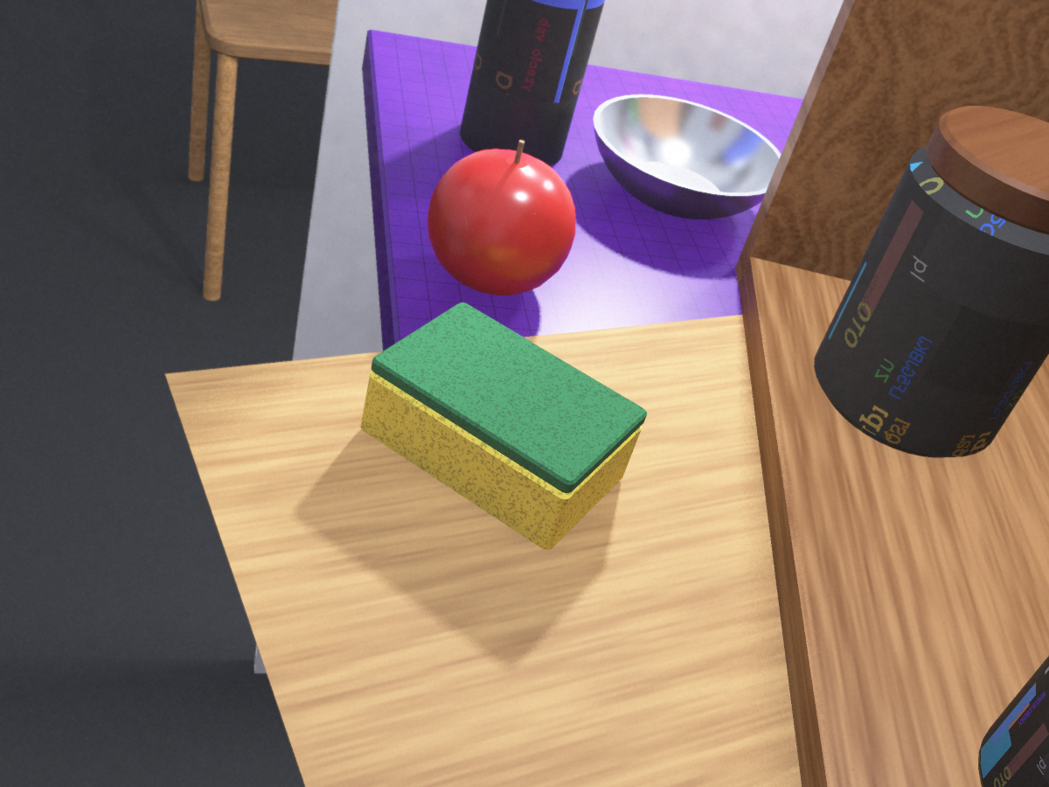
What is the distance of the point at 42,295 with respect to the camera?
1812 millimetres

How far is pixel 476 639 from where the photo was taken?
0.373 meters

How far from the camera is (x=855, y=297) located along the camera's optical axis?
1.535 ft

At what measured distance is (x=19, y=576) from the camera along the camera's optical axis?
139.9 centimetres

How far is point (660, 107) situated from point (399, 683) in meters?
0.421

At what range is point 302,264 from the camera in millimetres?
2038

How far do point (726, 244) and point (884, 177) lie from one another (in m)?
0.098

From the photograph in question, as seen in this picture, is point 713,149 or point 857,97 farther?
point 713,149

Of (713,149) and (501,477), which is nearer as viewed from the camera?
(501,477)

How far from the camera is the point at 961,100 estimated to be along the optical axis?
1.695 feet

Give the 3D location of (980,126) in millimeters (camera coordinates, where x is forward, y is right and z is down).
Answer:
(435, 173, -101)

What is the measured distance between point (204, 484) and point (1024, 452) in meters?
0.342

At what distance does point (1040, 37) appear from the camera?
0.497 meters

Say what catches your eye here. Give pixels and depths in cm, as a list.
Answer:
- sponge [502, 421]: 40.4 cm

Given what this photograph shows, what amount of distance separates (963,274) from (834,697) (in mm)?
164

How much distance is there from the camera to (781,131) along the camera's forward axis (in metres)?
0.750

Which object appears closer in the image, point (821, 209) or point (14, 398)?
point (821, 209)

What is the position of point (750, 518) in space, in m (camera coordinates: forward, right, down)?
(0.449, 0.089, 0.049)
